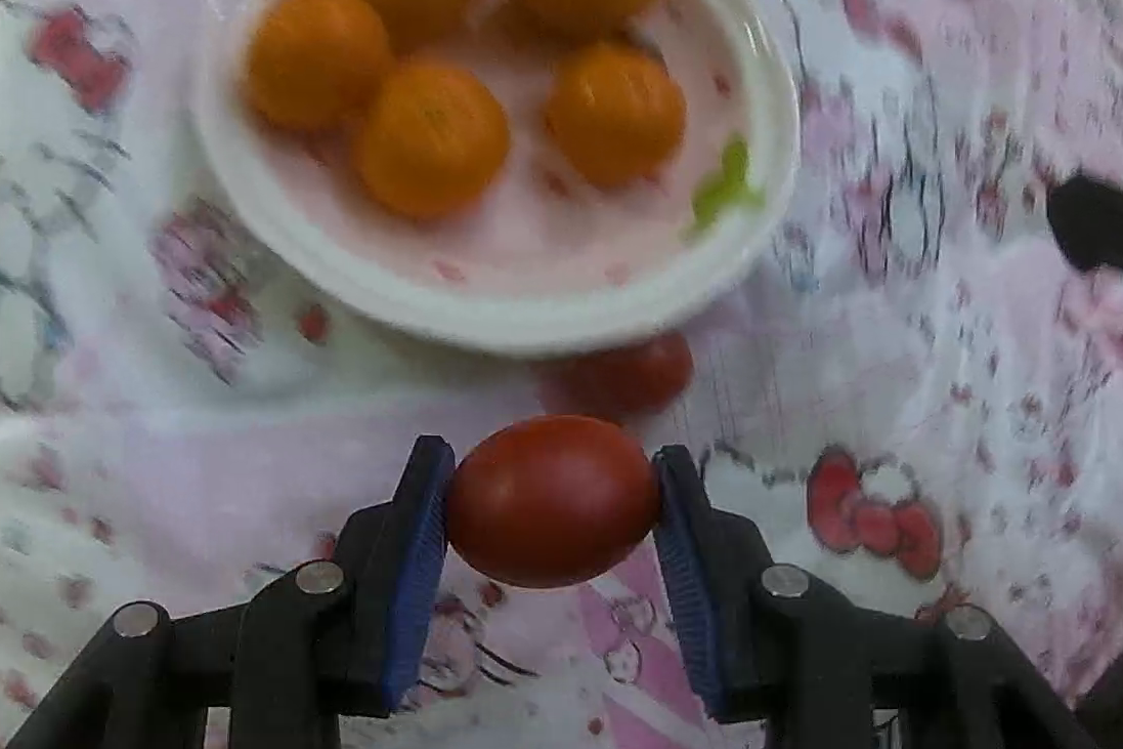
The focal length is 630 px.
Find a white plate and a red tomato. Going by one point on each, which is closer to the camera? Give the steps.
White plate: pixel (735, 268), depth ≈ 17.4 cm
Red tomato: pixel (551, 499), depth ≈ 10.1 cm
Compare the depths: 10.1 < 17.4
Answer: red tomato
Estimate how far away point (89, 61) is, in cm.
15.3
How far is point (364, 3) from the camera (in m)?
0.16
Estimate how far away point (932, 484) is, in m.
0.19
